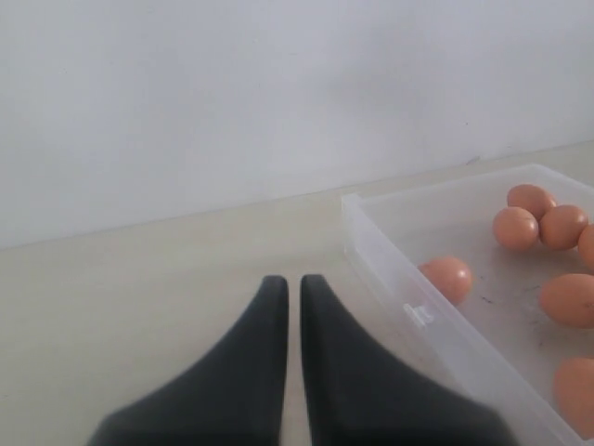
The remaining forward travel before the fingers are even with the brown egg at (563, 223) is 29.9 cm.
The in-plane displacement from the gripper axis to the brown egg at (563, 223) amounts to 25.1 cm to the right and 9.9 cm down.
